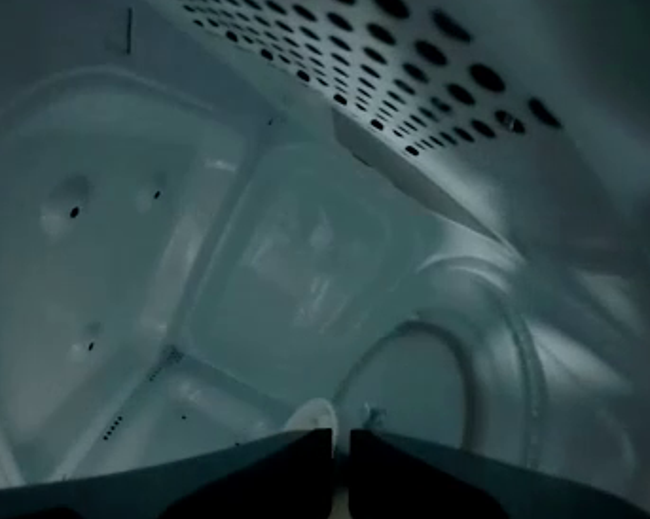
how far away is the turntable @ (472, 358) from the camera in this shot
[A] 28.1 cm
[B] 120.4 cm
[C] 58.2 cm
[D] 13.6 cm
D
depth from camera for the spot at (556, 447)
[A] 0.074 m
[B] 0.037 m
A
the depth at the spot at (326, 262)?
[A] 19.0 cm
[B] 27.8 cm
B
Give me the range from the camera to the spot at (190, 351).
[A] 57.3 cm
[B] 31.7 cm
B
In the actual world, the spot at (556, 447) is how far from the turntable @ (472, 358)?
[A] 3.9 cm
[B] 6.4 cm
B
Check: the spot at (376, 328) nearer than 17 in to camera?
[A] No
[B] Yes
B
